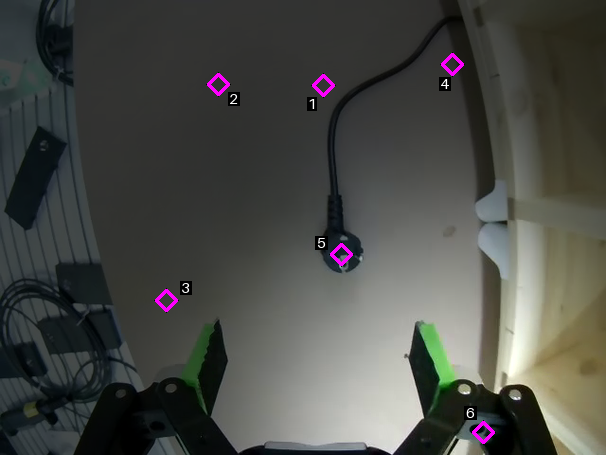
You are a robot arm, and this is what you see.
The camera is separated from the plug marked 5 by 29 centimeters.
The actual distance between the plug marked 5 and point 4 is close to 23 centimeters.
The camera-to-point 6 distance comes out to 8 centimeters.
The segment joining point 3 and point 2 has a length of 21 centimeters.
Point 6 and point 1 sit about 30 centimeters from each other.
